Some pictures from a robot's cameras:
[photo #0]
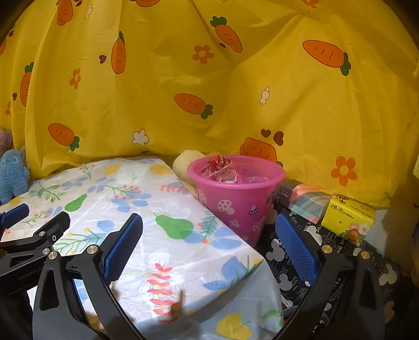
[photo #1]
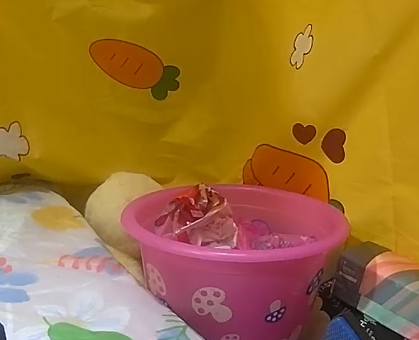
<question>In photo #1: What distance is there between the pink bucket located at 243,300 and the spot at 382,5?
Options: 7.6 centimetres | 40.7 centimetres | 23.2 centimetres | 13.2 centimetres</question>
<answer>40.7 centimetres</answer>
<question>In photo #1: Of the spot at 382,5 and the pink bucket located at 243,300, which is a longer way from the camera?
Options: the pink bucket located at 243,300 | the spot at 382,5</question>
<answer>the spot at 382,5</answer>
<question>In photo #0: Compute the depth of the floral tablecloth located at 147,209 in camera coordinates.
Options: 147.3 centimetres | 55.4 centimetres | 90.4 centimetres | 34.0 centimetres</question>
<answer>34.0 centimetres</answer>
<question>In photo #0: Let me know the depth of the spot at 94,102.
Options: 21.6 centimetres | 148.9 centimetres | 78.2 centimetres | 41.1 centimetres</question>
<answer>41.1 centimetres</answer>
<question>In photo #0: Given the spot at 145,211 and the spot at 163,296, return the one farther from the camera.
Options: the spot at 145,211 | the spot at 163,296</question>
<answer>the spot at 145,211</answer>
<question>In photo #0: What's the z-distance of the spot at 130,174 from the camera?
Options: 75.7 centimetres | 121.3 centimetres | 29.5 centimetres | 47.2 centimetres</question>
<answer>47.2 centimetres</answer>
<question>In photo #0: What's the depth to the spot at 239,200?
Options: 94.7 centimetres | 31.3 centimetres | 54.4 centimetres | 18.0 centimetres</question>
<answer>31.3 centimetres</answer>
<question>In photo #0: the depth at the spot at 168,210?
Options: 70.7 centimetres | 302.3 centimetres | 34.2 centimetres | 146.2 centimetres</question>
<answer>34.2 centimetres</answer>
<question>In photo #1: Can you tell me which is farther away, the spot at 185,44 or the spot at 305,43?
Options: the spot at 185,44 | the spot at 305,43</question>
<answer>the spot at 185,44</answer>
